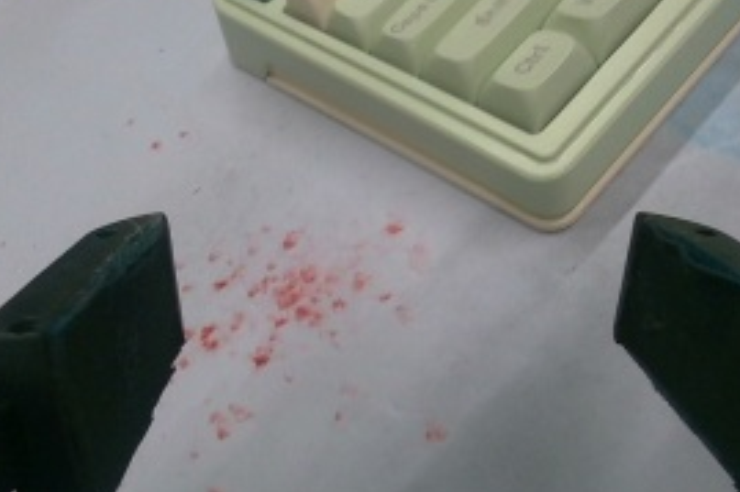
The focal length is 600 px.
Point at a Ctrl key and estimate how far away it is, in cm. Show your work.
Location: (546, 72)
Opposite edges: (504, 116), (574, 39)
Apparent size = sqrt((574 - 504)^2 + (116 - 39)^2) = 104 px
Physical size ≈ 2.2 cm
Distance from the camera = focal length * physical size / apparent size = 600 * 2.2 / 104 = 12.7 cm
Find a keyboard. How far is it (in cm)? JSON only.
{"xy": [507, 64], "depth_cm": 13.7}
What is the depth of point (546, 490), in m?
0.119
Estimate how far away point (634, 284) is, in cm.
9.7
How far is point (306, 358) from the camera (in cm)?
15.5
